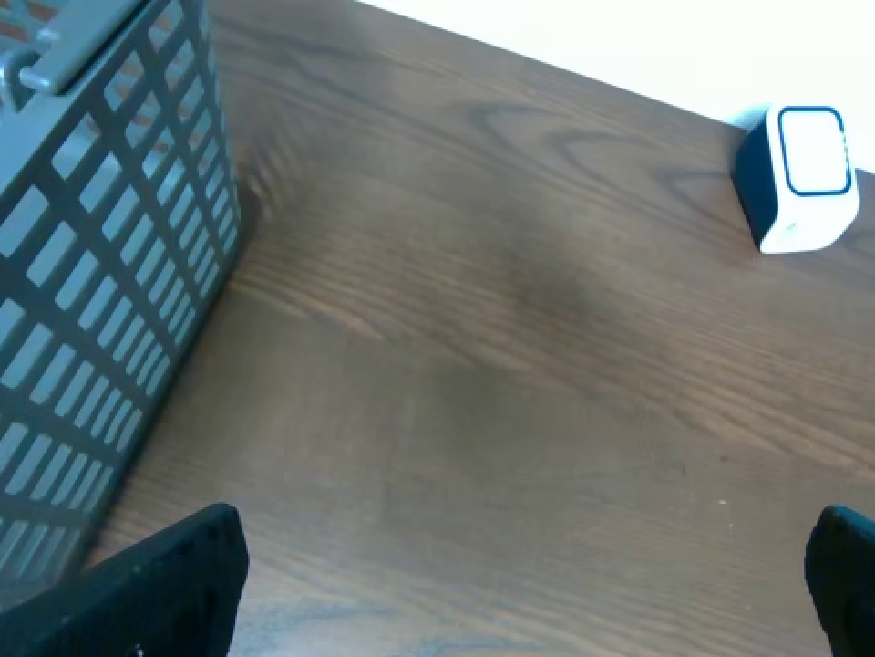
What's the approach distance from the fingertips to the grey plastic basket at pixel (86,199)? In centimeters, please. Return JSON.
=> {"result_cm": 16.5}
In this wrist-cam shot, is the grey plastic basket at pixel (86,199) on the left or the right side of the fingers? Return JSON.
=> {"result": "left"}
